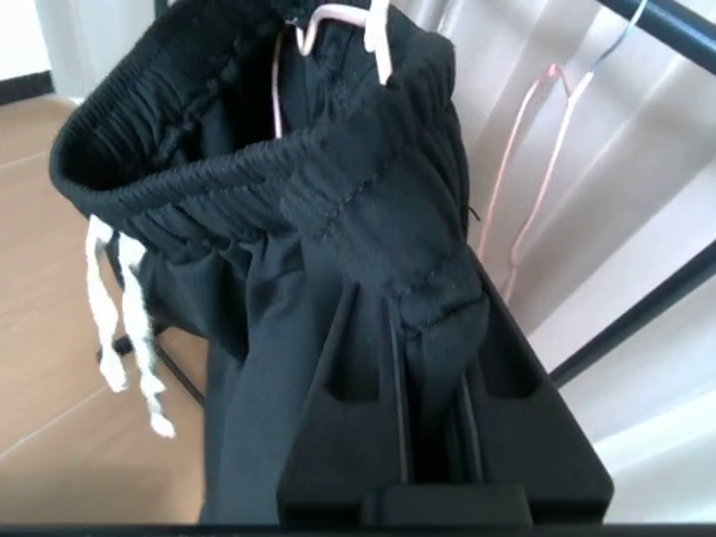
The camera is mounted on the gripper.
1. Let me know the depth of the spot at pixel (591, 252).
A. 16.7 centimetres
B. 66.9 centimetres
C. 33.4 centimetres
B.
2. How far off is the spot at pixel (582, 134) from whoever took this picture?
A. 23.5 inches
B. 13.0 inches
A.
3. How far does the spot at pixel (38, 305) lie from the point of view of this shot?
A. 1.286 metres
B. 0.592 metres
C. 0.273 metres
A.
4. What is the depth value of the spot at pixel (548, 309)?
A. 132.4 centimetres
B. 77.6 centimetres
B.
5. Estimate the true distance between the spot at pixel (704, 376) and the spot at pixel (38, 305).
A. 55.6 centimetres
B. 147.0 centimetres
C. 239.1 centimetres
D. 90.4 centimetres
B.
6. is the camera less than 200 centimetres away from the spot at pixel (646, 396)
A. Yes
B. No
A.
